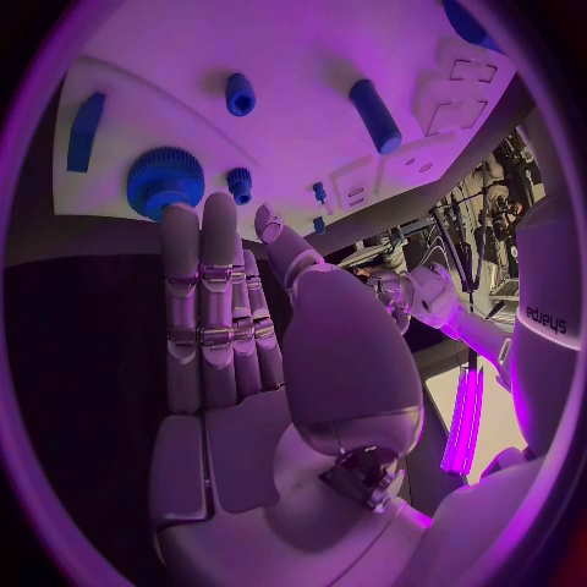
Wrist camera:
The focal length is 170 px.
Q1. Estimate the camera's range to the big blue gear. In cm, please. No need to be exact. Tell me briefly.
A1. Its depth is about 8 cm.

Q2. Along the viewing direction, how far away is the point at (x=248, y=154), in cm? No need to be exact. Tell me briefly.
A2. Roughly 11 cm.

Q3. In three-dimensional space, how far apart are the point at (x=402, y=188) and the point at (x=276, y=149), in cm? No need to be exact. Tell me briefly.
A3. Just about 27 cm.

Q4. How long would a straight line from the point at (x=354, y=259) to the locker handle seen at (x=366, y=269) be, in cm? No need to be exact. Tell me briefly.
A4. I can't answer that: there isn't a locker handle in the photo.

